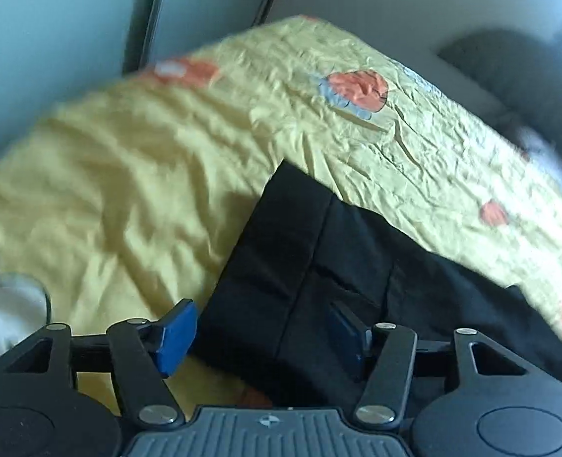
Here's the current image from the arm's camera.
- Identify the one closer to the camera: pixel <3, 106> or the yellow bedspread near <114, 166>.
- the yellow bedspread near <114, 166>
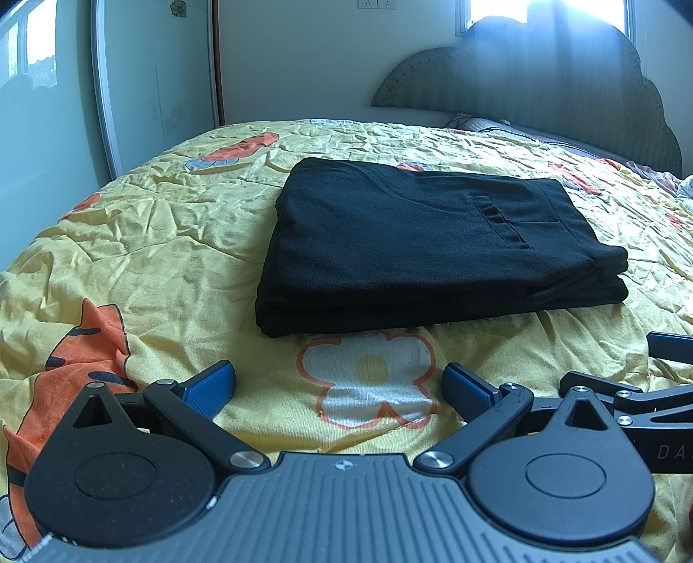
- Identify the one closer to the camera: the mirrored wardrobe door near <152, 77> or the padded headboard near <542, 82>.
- the mirrored wardrobe door
